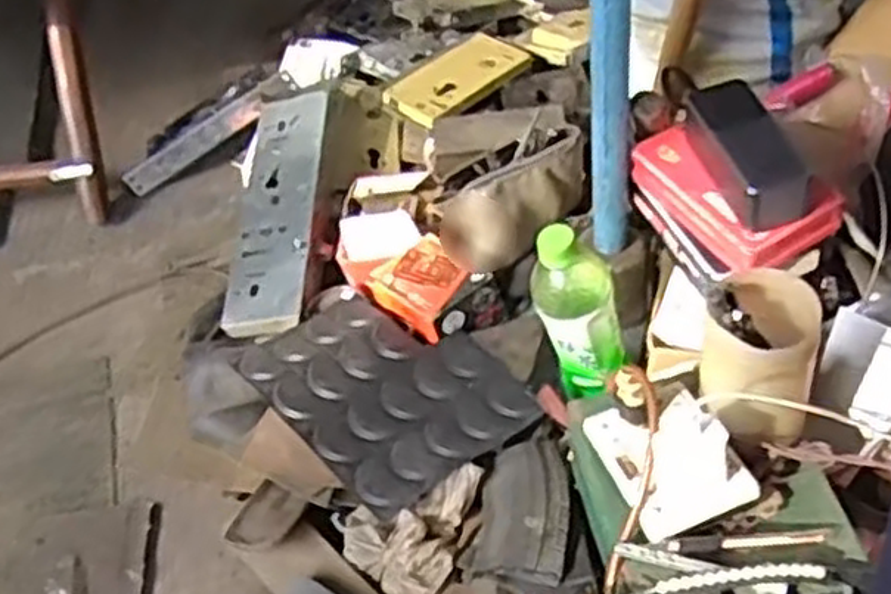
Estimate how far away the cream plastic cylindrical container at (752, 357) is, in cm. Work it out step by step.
Edge pixels: (760, 269), (760, 445)
True span ≈ 12.8 cm
Apparent span = 445 - 269 = 176 px
Focal length ≈ 1030 px
Depth = focal length · true span / apparent span = 1030 · 12.8 / 176 = 74.9 cm
